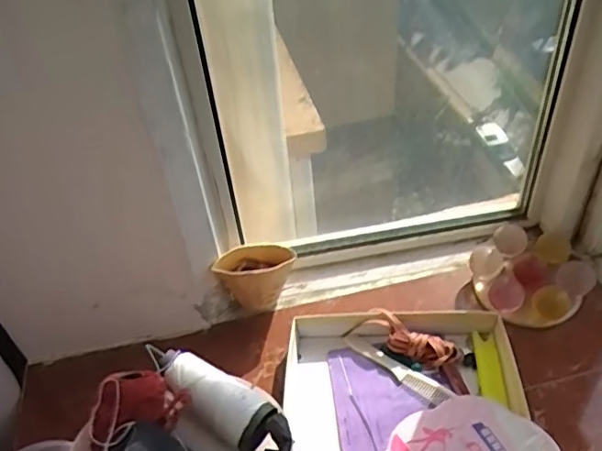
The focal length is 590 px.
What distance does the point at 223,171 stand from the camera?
2.135ft

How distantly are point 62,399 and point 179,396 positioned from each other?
0.258 m

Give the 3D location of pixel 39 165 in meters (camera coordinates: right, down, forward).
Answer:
(-0.208, -0.048, 0.467)

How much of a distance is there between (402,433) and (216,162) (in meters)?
0.335

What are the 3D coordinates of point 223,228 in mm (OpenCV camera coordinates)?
(-87, 4, 658)

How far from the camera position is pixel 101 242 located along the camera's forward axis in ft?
2.033

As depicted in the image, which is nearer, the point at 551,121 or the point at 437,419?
the point at 437,419

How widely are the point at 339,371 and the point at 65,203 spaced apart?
333mm

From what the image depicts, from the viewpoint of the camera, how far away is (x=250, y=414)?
0.461 metres

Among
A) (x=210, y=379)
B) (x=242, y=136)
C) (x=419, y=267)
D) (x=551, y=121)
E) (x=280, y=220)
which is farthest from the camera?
(x=280, y=220)

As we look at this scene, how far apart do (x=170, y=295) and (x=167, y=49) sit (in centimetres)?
26.8

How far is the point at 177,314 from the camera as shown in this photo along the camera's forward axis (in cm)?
67.9

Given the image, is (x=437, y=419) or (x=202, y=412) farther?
(x=437, y=419)

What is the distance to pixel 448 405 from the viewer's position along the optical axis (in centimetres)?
57.7

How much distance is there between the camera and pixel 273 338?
0.697 metres

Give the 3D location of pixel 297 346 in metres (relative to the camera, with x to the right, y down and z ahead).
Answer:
(-0.004, 0.137, 0.664)

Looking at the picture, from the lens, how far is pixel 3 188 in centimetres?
52.0

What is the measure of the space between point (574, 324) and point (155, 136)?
0.498 meters

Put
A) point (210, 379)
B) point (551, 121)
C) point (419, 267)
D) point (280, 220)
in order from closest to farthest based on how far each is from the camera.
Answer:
point (210, 379) → point (551, 121) → point (419, 267) → point (280, 220)

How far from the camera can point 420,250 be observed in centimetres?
75.5

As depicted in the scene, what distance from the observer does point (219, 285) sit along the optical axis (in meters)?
0.683

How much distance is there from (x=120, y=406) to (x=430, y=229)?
1.494 feet

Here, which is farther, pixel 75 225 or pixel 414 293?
pixel 414 293
